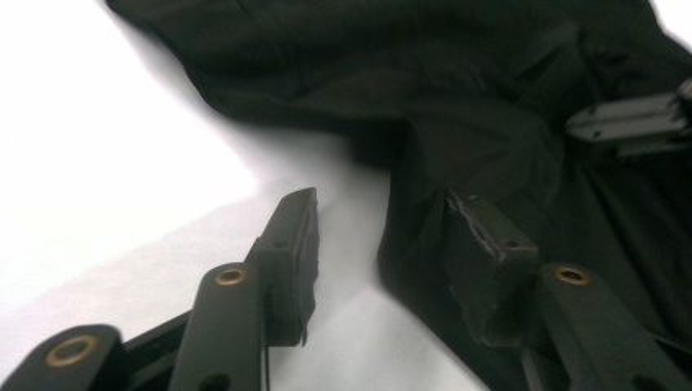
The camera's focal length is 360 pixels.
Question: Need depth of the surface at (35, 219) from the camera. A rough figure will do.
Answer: about 11 centimeters

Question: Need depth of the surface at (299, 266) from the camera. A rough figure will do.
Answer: about 7 centimeters

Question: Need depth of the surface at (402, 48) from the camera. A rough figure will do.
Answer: about 18 centimeters

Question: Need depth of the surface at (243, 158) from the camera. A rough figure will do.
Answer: about 14 centimeters

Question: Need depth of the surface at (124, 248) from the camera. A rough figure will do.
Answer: about 11 centimeters

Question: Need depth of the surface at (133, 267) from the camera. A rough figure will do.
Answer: about 11 centimeters

